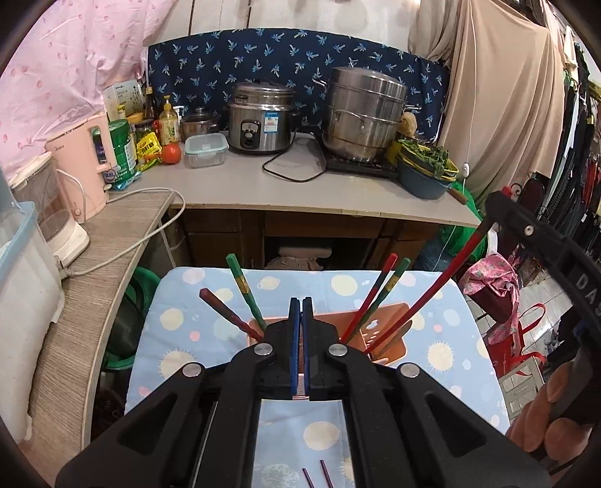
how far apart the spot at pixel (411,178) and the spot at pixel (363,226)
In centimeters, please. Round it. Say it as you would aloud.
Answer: Twenty-five centimetres
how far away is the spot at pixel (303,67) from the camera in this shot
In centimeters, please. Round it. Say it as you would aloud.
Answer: Seventy-nine centimetres
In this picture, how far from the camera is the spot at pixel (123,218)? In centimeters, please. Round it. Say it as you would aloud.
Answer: Forty-three centimetres
